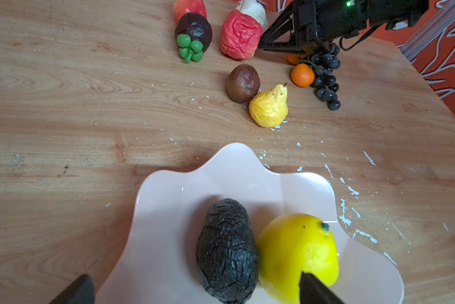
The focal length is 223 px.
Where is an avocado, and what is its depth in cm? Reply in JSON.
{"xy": [228, 252], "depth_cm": 17.8}
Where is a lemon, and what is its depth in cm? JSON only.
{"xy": [295, 252], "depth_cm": 17.2}
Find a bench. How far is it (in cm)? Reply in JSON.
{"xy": [10, 104], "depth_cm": 26.1}
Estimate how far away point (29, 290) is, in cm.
18.4
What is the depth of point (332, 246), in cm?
17.3
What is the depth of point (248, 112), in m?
0.362
